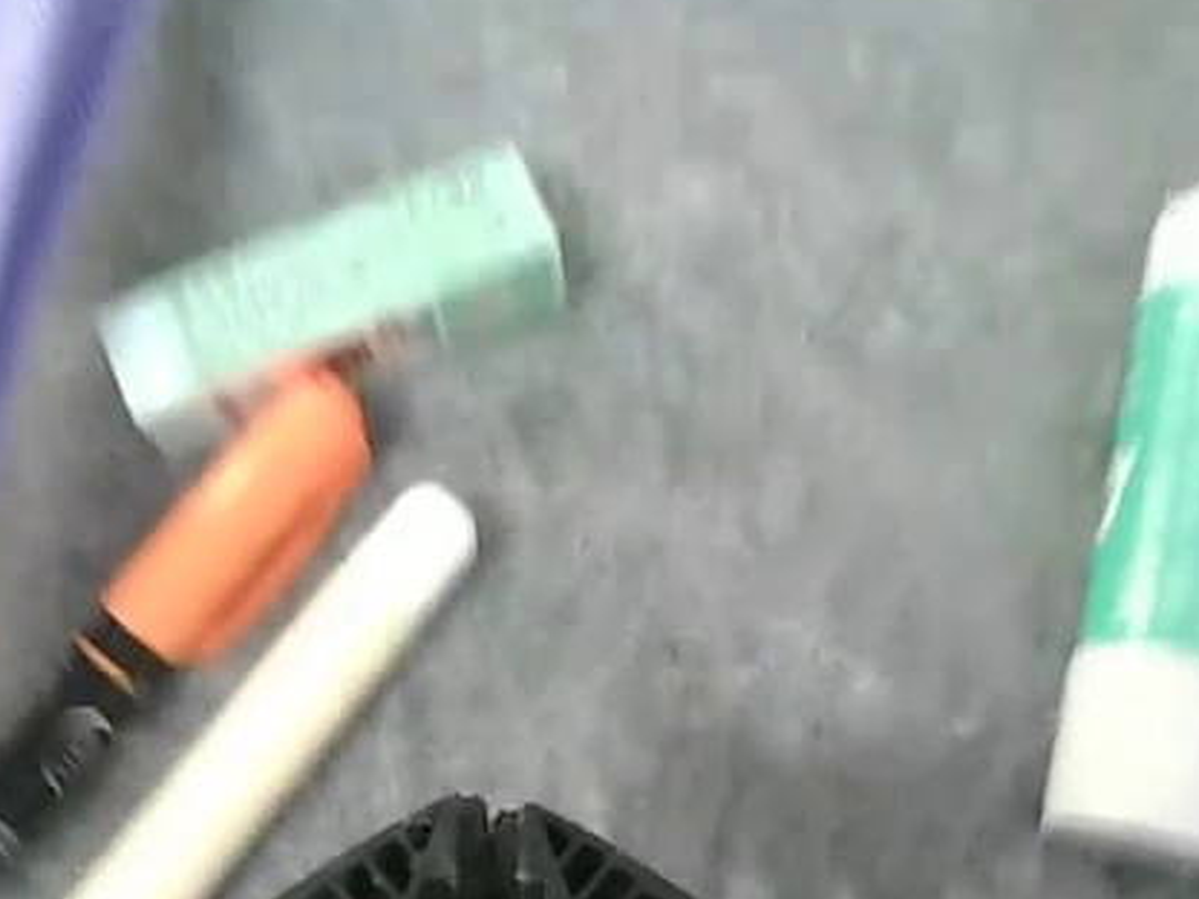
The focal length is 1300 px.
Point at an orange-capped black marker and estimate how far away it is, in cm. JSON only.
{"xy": [211, 571], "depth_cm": 16.6}
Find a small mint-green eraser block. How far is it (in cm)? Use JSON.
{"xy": [344, 286], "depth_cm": 16.8}
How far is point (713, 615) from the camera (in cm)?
17.3
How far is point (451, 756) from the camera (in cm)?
17.0
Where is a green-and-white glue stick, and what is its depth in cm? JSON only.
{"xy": [1174, 511], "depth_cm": 15.4}
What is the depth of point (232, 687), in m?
0.172
